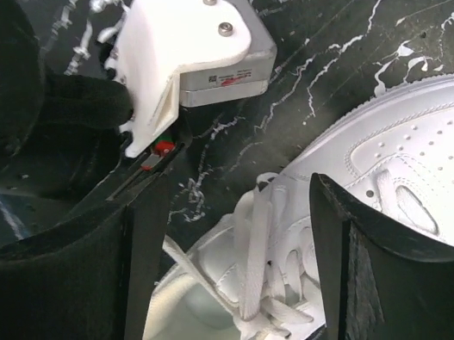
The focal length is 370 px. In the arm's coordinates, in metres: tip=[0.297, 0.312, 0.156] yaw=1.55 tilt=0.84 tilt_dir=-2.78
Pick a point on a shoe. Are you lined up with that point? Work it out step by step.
Shoe: at (443, 152)
Spot straight below the gripper: (306, 147)
Gap right in the picture ≈ 0.080 m
Gap up in the picture ≈ 0.004 m
Picture right, in the arm's axes = (cos(yaw), sin(yaw)) = (cos(1.55), sin(1.55)) = (0.021, 1.000)
Picture up, in the arm's axes = (-sin(yaw), cos(yaw)) = (-1.000, 0.021)
Move = gap right · picture right + gap up · picture up = 0.080 · (0.021, 1.000) + 0.004 · (-1.000, 0.021) = (-0.002, 0.080) m
New position = tip + move = (0.297, 0.312) + (-0.002, 0.080) = (0.295, 0.392) m
Distance to move = √((-0.002)² + 0.080²) = 0.080 m
Lined up (within 0.02 m)? 0.080 ≥ 0.02, so no
